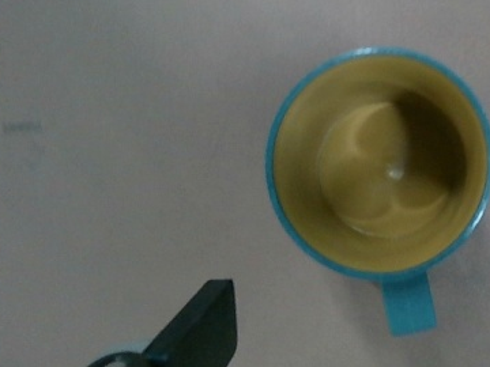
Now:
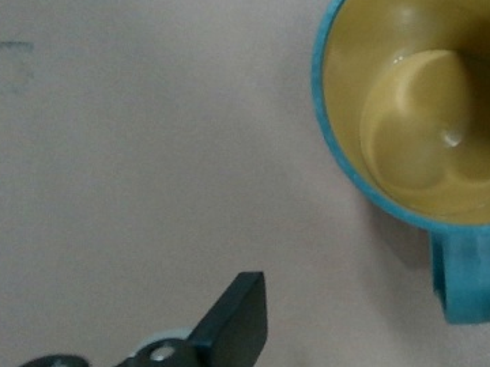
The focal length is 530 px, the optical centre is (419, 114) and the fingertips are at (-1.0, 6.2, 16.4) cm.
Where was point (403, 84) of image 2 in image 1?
[353, 131]
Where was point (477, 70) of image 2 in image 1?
[411, 115]
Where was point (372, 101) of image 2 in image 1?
[325, 147]
